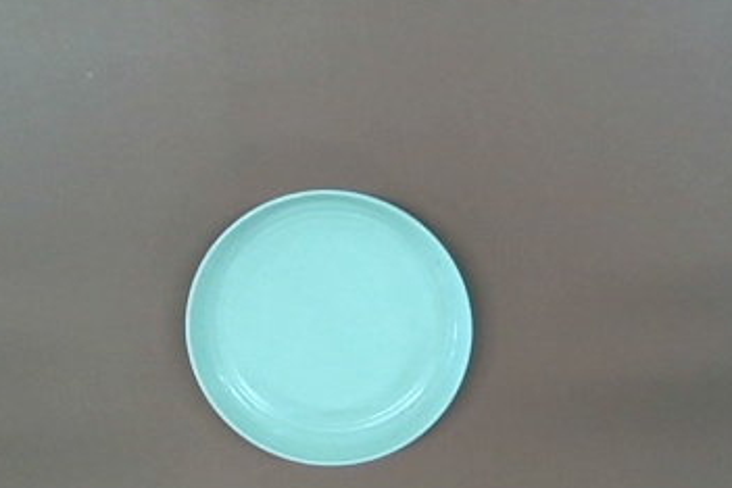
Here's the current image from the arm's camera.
**Measure the width of the green plate @ [328, 328] from the image. [inches] No need to be exact. Spell it out.**
eight inches

**Give me the range from the camera to the green plate @ [328, 328]. [inches] No need to be exact. Spell it out.**
twenty-three inches

